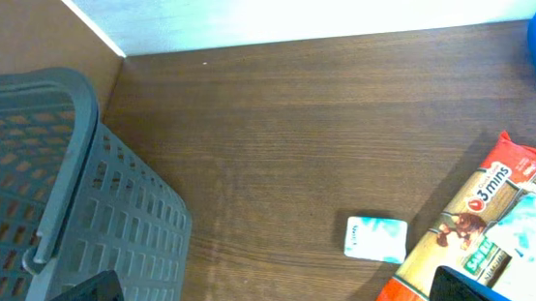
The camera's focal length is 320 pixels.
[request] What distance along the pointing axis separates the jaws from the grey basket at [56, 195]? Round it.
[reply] About 13 centimeters, forward only.
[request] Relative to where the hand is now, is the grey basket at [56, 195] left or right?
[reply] I'd say left.
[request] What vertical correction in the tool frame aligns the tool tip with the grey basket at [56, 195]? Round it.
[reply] The gripper should go 4 centimeters down.
